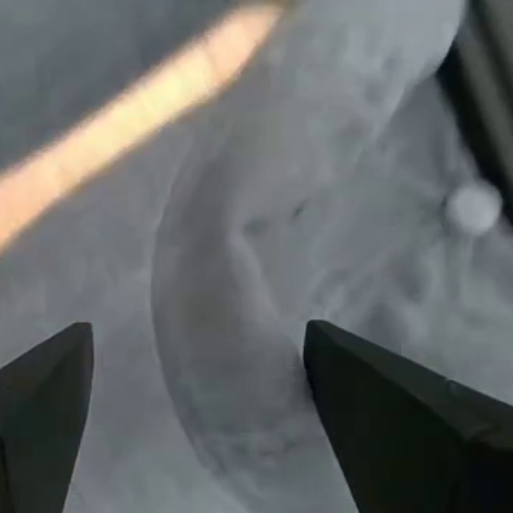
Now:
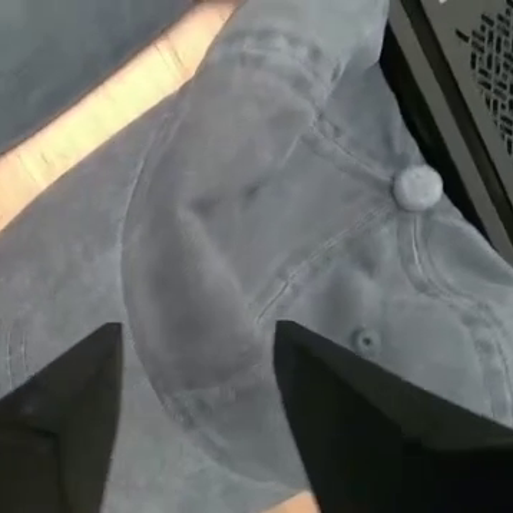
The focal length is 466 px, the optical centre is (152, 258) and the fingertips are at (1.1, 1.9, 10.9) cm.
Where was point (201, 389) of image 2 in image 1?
[240, 433]
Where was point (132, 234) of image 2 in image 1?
[163, 258]
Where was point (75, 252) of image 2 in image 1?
[97, 270]
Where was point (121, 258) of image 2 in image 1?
[150, 280]
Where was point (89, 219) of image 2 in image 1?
[115, 234]
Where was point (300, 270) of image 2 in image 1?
[338, 294]
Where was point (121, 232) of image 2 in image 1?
[151, 250]
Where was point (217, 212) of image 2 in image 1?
[260, 238]
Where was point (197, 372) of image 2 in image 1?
[235, 414]
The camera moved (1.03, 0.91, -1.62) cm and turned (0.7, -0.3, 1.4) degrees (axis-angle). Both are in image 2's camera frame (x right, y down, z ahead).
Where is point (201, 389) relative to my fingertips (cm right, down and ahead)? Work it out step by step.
In image 1: (240, 433)
Lens distortion: small
Without the rotation = (240, 433) rotated by (-0.7, 0.3, -1.4) degrees = (247, 437)
Disparity in y = 437 - 389 = 48 px
Pixels from centre = 437 - 258 = 179 px
Depth = (focal length · move down - pixels from centre · move ahead) / disparity = (466 · 0.91 - 179 · (-1.62)) / 48 = (424.06 - (-289.98)) / 48 = 714.04 / 48 = 14.9 cm
Right of the camera = (x - centre x) · depth / focal length = (201 - 152) · 14.9 / 466 = 1.6 cm
Down from the camera = (y - centre y) · depth / focal length = (389 - 258) · 14.9 / 466 = 4.2 cm
Offset = (right, down, depth) - fingertips = (1.6, 4.2, 14.9) - (1.1, 1.9, 10.9) = (0.5, 2.3, 4.0) cm
Would the fingertips close on that exact spot? no
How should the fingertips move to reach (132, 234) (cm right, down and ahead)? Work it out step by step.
In image 1: (163, 258)
Lens distortion: small
Without the rotation = (163, 258) rotated by (-0.7, 0.3, -1.4) degrees = (166, 263)
Disparity in x = 166 - 132 = 34 px
Pixels from centre = 166 - 152 = 14 px
Depth = (focal length · move right - pixels from centre · move ahead) / disparity = (466 · 1.03 - 14 · (-1.62)) / 34 = (479.98 - (-22.68)) / 34 = 502.66 / 34 = 14.8 cm
Right of the camera = (x - centre x) · depth / focal length = (132 - 152) · 14.8 / 466 = -0.6 cm
Down from the camera = (y - centre y) · depth / focal length = (234 - 258) · 14.8 / 466 = -0.8 cm
Offset = (right, down, depth) - fingertips = (-0.6, -0.8, 14.8) - (1.1, 1.9, 10.9) = (-1.7, -2.7, 3.9) cm
Would the fingertips close on that exact spot? no
